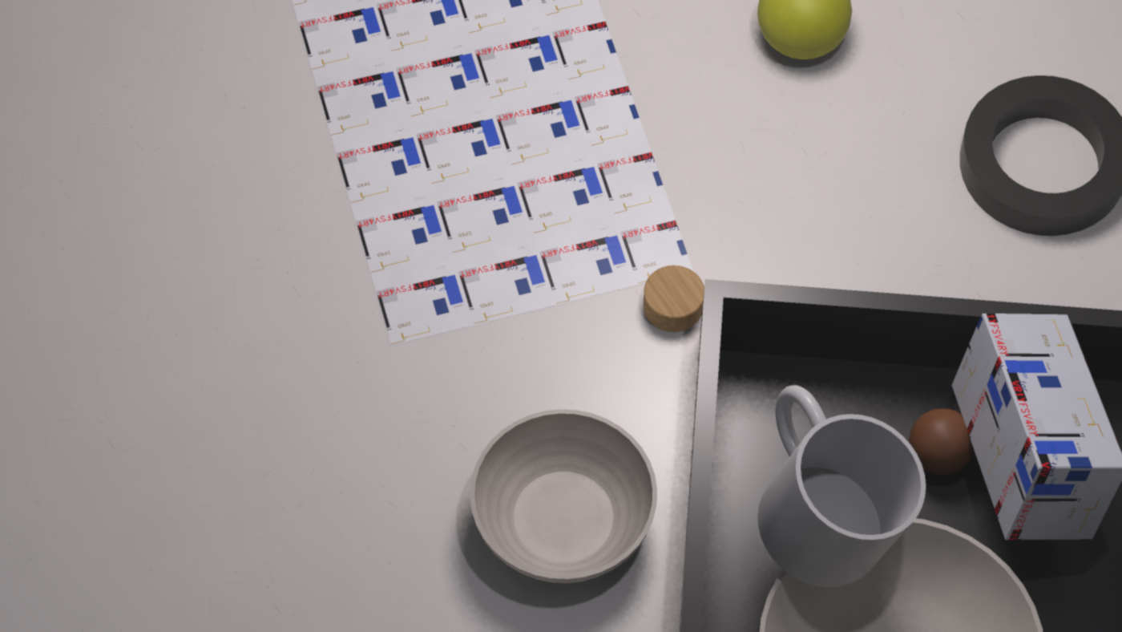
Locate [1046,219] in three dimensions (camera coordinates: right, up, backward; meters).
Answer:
(0.326, 0.065, -1.902)

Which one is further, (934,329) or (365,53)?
(365,53)

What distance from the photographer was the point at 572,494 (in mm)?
1821

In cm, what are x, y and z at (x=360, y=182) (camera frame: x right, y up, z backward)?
(-13.8, 9.2, -194.0)

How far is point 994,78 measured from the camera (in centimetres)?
198.3

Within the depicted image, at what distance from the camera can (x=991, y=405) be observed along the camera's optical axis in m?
1.764

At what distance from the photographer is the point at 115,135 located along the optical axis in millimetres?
1959

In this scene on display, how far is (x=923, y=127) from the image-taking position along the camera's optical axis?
196.3 cm

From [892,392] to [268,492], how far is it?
0.413 meters

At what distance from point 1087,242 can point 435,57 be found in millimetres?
470

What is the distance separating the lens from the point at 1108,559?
5.910 feet

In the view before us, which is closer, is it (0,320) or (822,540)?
(822,540)

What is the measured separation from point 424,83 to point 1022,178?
42.0 centimetres

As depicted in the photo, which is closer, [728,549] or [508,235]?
[728,549]

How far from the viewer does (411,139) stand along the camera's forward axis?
1957 mm

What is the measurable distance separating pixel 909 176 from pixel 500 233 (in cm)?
28.4

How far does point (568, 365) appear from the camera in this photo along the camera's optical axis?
1.872 meters
